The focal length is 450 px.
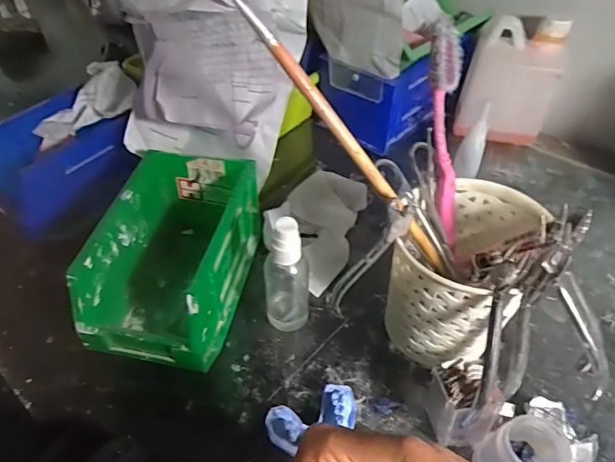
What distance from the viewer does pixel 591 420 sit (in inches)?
12.76

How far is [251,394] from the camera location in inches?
12.98

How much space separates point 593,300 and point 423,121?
0.288m

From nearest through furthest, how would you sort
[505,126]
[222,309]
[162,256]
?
1. [222,309]
2. [162,256]
3. [505,126]

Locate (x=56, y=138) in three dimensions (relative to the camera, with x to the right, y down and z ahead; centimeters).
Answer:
(-26.2, -9.3, 46.2)

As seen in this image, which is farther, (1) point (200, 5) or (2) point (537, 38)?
(2) point (537, 38)

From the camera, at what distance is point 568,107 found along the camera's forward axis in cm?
55.2

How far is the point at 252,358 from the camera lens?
35.6 cm

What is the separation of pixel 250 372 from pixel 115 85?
1.037 ft

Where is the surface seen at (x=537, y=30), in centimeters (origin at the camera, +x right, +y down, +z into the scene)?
(22.7, -19.6, 50.7)

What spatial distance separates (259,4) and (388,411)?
12.18 inches

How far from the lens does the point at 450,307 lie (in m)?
0.292

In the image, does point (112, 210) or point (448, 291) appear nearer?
point (448, 291)

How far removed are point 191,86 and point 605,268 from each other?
1.298ft

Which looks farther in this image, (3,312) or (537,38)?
(537,38)

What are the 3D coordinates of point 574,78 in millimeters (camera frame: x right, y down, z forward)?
(283, -157, 539)

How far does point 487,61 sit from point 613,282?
0.260 m

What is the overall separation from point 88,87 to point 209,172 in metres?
0.170

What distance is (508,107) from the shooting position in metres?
0.526

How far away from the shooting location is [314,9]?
0.506 meters

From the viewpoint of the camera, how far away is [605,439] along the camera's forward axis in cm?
31.5

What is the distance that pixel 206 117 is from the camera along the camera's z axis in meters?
0.383

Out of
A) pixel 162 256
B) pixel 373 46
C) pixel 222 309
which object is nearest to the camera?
pixel 222 309
